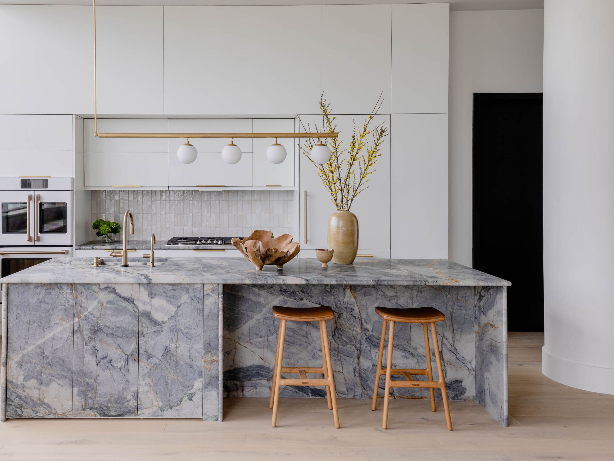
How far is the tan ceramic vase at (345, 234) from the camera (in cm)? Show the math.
Edges: (343, 210), (343, 264)
Real size ~ 34.9 cm
Apparent size = 264 - 210 = 54 px
Focal length ~ 490 px
Distance from the camera = focal length * real size / apparent size = 490 * 34.9 / 54 = 316.7 cm
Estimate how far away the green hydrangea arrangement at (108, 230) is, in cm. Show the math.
Edges: (92, 227), (120, 227)
Real size ~ 27.9 cm
Apparent size = 120 - 92 = 28 px
Distance from the camera = focal length * real size / apparent size = 490 * 27.9 / 28 = 488.2 cm
